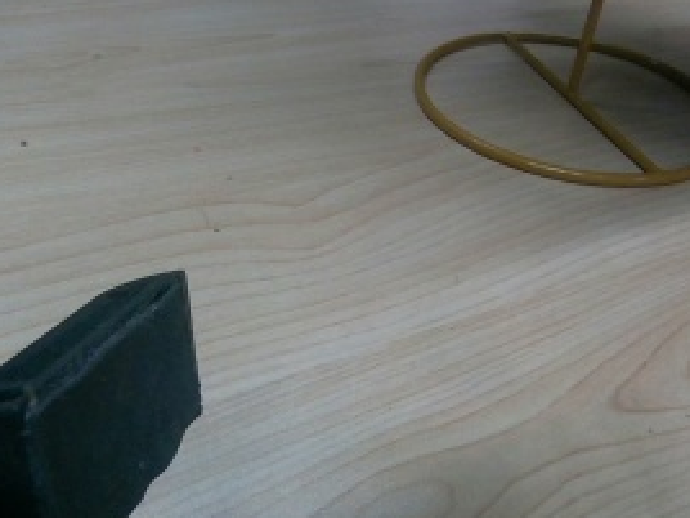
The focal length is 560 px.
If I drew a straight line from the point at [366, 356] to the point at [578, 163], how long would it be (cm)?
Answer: 13.8 cm
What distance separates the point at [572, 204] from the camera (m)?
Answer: 0.213 m
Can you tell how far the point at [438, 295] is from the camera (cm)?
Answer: 17.6 cm
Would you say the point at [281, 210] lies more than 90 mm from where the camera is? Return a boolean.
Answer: true
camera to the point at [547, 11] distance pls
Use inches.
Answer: 15.2 in
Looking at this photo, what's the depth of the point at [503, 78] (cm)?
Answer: 29.6 cm
